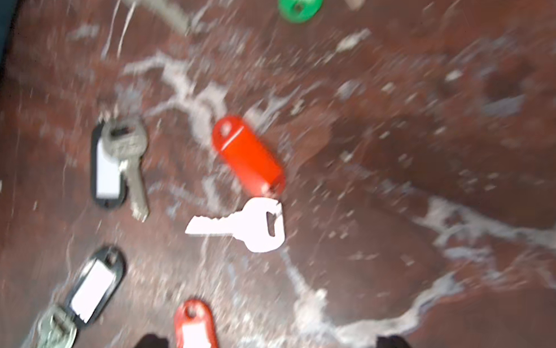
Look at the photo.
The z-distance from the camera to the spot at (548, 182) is 17.7 cm.
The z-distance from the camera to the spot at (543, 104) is 17.5 cm.
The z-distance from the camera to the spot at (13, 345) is 23.8 cm.
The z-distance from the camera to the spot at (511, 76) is 17.7 cm.
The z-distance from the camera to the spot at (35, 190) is 22.9 cm.
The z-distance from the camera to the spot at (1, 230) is 23.5 cm.
